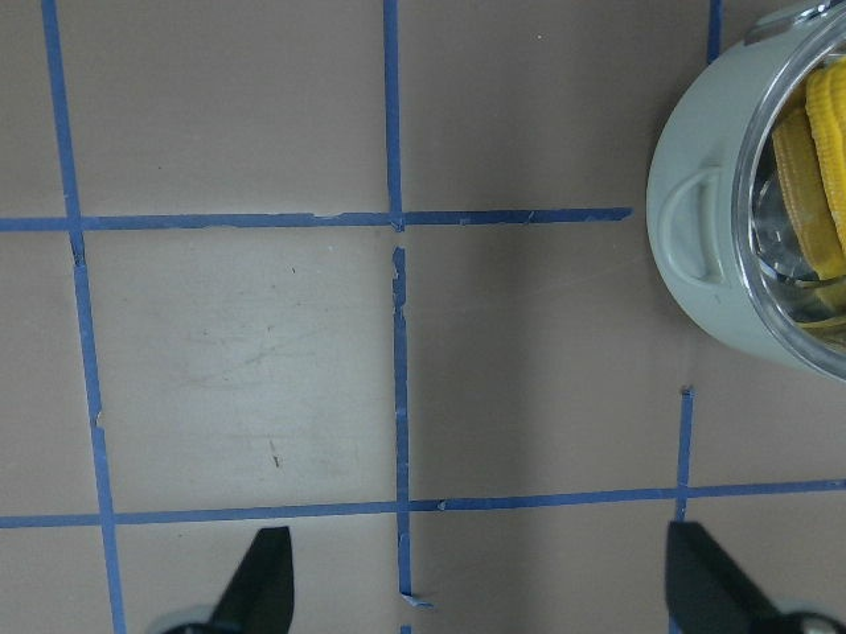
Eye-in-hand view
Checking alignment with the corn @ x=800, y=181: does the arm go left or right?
right

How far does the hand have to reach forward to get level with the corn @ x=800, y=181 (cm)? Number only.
29.9

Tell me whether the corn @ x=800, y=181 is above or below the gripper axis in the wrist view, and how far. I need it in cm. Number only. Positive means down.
-12.7

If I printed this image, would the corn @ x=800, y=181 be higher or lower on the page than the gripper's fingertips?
higher

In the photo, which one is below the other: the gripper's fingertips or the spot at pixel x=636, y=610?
the spot at pixel x=636, y=610

